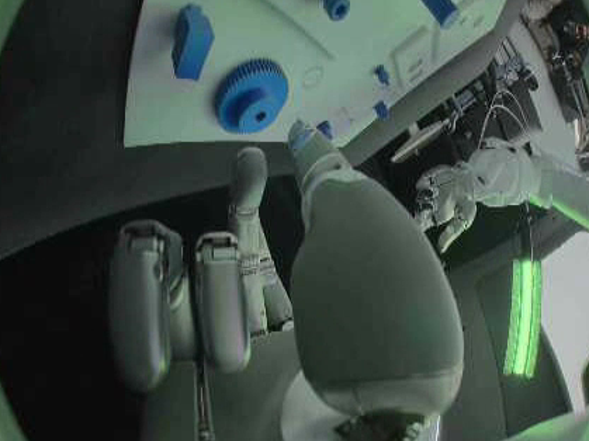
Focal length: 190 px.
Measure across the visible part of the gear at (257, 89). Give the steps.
Physical size ≈ 5.8 cm
Edges: (221, 126), (279, 68)
Size in pixels = sqrt((279 - 221)^2 + (126 - 68)^2) = 82 px
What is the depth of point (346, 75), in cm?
18.2
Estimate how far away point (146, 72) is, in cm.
7.5
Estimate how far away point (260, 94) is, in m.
0.123
